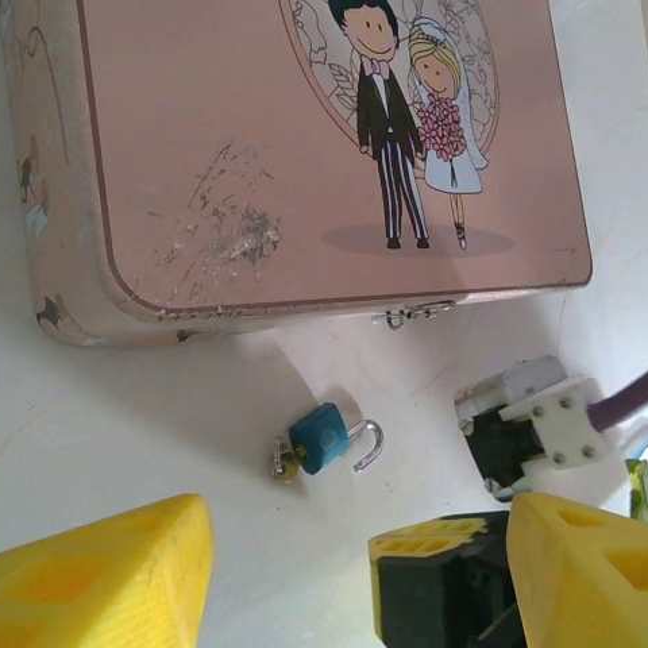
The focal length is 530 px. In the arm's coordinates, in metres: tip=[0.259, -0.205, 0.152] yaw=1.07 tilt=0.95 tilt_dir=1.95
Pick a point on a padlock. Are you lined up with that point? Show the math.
Padlock: at (321, 436)
Spot straight below the gripper: (115, 474)
Offset right in the image ≈ 0.085 m
Offset up in the image ≈ 0.013 m
Image right, in the arm's axes = (cos(yaw), sin(yaw)) = (cos(1.07), sin(1.07)) = (0.480, 0.877)
Image up, in the arm's axes = (-sin(yaw), cos(yaw)) = (-0.877, 0.480)
Move = offset right · image right + offset up · image up = 0.085 · (0.480, 0.877) + 0.013 · (-0.877, 0.480) = (0.029, 0.081) m
New position = tip + move = (0.259, -0.205) + (0.029, 0.081) = (0.288, -0.124) m
Length of the move = √(0.029² + 0.081²) = 0.086 m
Lined up (within 0.02 m)? 0.086 ≥ 0.02, so no
